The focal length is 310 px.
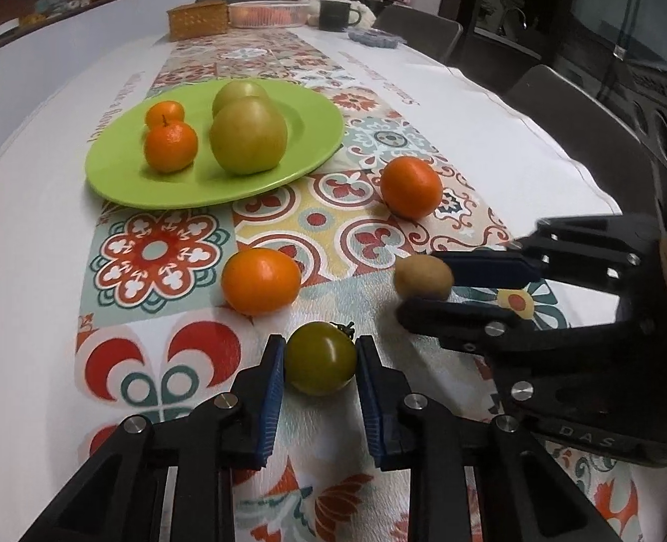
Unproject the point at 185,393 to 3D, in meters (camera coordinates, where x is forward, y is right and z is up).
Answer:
(0.113, -0.063, -0.053)

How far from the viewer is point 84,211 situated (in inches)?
6.60

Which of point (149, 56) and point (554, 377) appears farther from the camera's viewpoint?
point (149, 56)

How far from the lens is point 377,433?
0.073 meters

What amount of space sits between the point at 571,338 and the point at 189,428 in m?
0.116

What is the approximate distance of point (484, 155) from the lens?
276 millimetres

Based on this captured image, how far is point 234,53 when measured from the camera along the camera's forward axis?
16.88 inches

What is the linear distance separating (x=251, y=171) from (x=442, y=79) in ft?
1.549

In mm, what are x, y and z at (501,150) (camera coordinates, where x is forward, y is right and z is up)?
(294, 194, 136)

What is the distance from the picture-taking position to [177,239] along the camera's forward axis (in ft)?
0.534

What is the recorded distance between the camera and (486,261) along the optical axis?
128 mm

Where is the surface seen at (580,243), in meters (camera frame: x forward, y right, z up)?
(0.106, 0.113, 0.012)

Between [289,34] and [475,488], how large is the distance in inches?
33.04

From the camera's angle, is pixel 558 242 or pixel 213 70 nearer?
pixel 558 242

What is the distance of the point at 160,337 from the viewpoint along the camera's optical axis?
126 millimetres

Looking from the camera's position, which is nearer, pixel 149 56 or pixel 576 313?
pixel 576 313

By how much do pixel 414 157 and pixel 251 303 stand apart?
13.3cm

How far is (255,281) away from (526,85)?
0.600 m

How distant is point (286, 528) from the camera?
0.086 m

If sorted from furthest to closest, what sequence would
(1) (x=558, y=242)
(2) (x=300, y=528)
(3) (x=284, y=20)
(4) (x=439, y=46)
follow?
(3) (x=284, y=20) → (4) (x=439, y=46) → (1) (x=558, y=242) → (2) (x=300, y=528)

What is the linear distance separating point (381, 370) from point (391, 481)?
0.179ft

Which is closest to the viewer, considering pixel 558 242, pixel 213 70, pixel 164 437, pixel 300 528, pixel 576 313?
pixel 164 437

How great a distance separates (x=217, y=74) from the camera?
0.346 meters
